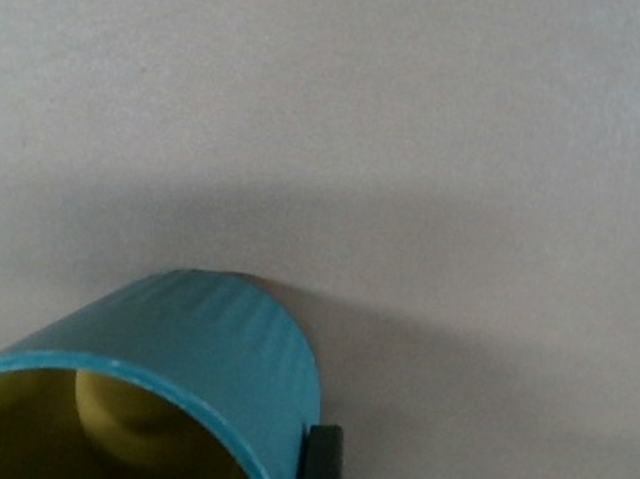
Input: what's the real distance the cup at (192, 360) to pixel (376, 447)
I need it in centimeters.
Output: Around 8.7 centimeters
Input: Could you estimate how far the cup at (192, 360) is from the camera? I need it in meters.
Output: Around 0.136 meters
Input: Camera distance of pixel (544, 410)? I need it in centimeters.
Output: Around 19.4 centimeters
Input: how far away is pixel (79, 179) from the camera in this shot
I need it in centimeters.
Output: Around 21.3 centimeters
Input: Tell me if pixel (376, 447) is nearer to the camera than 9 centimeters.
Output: No
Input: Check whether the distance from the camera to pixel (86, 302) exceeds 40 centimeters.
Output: No
